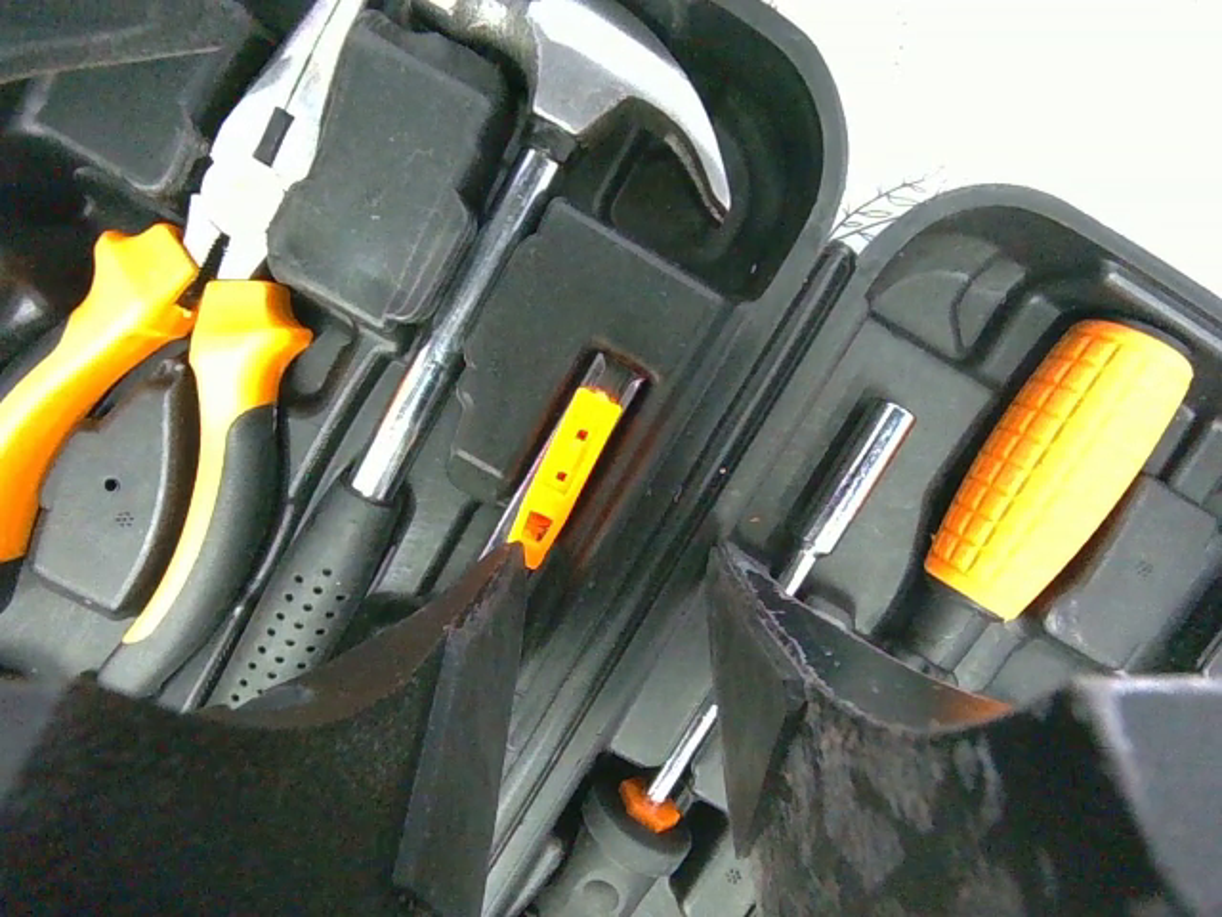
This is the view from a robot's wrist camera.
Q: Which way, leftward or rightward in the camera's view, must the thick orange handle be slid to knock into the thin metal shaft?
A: leftward
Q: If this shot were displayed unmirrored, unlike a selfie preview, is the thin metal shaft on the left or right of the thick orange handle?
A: left
